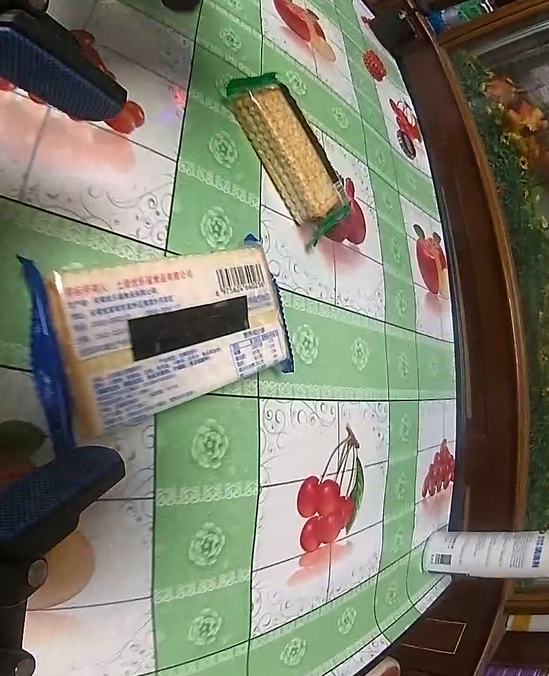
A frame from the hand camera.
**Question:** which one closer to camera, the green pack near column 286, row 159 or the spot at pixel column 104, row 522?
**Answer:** the spot at pixel column 104, row 522

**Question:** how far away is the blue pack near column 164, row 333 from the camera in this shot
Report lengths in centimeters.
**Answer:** 14.3 cm

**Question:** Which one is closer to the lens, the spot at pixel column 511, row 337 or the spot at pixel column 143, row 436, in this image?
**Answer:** the spot at pixel column 143, row 436

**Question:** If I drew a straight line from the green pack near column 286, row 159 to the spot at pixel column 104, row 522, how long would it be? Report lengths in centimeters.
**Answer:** 20.4 cm

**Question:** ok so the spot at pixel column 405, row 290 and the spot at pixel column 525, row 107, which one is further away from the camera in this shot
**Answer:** the spot at pixel column 525, row 107

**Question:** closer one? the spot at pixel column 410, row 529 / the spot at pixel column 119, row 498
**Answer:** the spot at pixel column 119, row 498

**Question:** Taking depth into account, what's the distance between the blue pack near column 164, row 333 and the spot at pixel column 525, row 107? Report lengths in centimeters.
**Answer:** 131.2 cm

